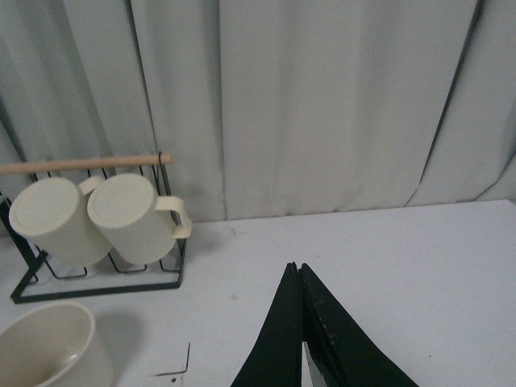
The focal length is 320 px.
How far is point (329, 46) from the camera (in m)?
0.40
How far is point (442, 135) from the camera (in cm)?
49.8
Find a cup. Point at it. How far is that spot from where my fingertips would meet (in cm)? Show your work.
Where the fingertips would meet: pixel (283, 269), depth ≈ 10.0 cm
Cup: pixel (127, 211), depth ≈ 35.1 cm
Ahead = object depth - fingertip depth = 35.1 - 10.0 = 25.1 cm
Right of the fingertips ≈ -15.1 cm
Down from the fingertips ≈ -0.7 cm
Total distance = √(ahead² + right² + down²) = √(25.1² + (-15.1)² + (-0.7)²) = 29.3 cm
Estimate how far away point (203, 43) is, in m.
0.39
